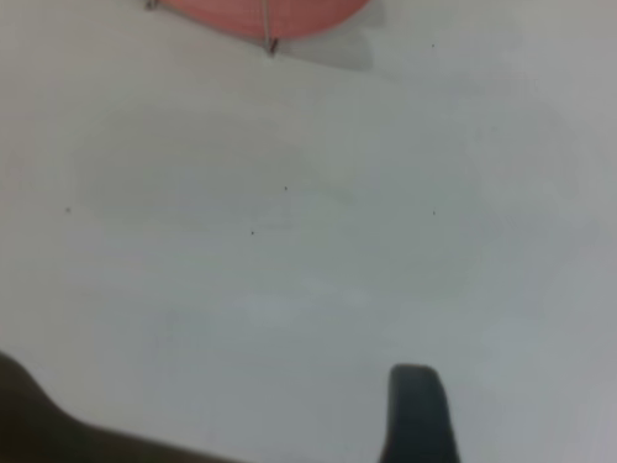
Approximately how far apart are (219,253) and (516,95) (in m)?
0.223

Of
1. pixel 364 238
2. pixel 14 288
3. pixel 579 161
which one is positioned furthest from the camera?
pixel 579 161

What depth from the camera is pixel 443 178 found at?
1.535 ft

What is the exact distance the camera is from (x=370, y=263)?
44.1 cm

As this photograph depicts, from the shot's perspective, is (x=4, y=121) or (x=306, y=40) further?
(x=306, y=40)

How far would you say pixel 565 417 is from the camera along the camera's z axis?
421 mm

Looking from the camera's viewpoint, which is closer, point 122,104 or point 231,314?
point 231,314

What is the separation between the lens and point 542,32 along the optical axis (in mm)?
519

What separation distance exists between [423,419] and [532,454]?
337 millimetres

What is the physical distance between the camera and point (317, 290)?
431 millimetres

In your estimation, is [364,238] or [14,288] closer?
[14,288]

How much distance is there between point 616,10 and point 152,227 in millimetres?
356

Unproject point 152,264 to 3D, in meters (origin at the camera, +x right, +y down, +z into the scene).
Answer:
(-0.089, 0.019, 0.425)

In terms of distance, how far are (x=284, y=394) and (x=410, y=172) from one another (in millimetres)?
158

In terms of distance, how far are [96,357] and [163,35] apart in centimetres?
21.1

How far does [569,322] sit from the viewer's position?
44.2cm

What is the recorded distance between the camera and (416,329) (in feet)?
1.408

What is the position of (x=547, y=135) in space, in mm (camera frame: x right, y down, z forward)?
(153, -62, 489)

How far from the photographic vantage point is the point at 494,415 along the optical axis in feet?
1.366

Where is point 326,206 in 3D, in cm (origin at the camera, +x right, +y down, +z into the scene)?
(1.1, -1.5, 45.2)

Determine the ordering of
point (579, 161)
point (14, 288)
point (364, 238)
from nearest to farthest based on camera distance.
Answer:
point (14, 288), point (364, 238), point (579, 161)

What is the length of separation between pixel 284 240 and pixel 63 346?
13.6 cm

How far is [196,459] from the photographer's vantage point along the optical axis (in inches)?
15.48
